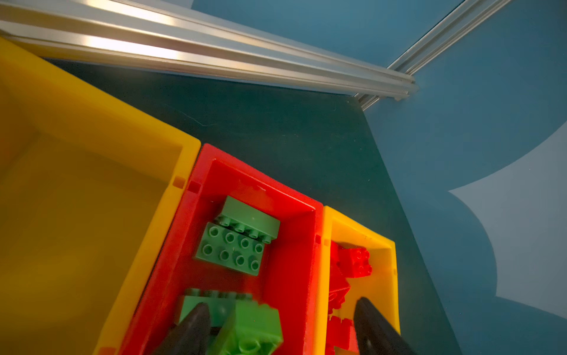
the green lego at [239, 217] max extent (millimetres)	62
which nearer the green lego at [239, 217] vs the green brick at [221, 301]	green brick
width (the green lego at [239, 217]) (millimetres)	27
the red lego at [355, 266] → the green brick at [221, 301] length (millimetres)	152
